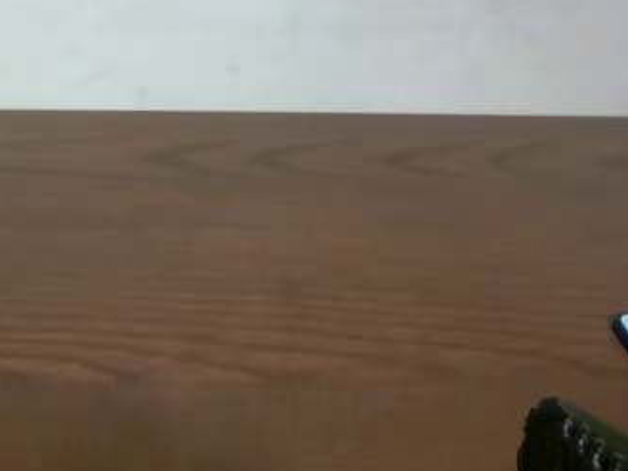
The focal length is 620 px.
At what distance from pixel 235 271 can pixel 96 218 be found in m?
0.116

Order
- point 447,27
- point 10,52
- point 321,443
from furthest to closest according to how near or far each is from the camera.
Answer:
point 447,27 → point 10,52 → point 321,443

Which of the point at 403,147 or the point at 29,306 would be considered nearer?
the point at 29,306

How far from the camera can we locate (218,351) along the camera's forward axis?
1.096 feet

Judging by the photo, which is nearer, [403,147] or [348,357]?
[348,357]

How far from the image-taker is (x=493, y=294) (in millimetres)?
399

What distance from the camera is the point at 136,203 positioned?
1.474 feet

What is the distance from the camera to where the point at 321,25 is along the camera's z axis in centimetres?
57.6

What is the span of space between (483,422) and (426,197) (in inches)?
8.48

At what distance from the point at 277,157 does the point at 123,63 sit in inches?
7.09

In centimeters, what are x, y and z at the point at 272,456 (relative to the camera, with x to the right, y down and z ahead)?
(-2.0, 10.0, 28.3)

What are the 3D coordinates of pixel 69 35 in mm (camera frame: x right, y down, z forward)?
(-225, -184, 542)

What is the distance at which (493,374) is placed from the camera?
341mm

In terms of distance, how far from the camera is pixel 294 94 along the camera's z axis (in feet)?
1.998

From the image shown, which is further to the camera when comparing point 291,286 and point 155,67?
point 155,67

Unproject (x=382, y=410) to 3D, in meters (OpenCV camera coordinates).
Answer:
(0.032, 0.086, 0.313)

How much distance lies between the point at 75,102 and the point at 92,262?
0.254m

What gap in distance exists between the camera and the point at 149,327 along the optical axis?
0.344 metres

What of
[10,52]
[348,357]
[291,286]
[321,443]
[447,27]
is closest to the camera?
[321,443]

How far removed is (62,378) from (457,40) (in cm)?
46.9

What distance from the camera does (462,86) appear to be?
625 mm

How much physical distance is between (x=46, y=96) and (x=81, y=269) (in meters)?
0.267

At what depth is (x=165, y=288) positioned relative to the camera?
37.4cm
